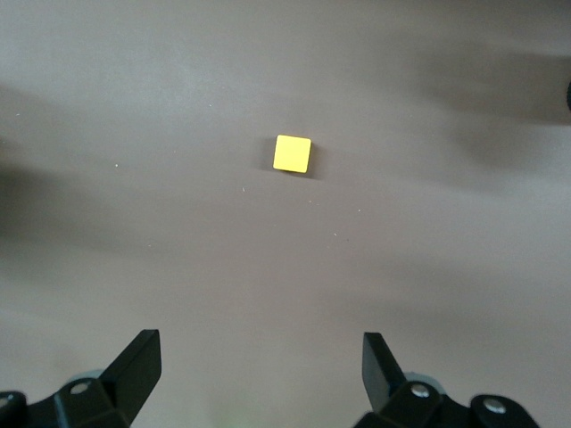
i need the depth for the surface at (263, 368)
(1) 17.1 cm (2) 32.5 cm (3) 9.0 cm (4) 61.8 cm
4
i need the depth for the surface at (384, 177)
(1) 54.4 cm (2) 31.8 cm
1
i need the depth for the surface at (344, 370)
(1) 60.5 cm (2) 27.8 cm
1
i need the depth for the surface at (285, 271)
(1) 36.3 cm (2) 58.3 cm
2
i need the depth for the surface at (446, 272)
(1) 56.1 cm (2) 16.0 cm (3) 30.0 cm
1
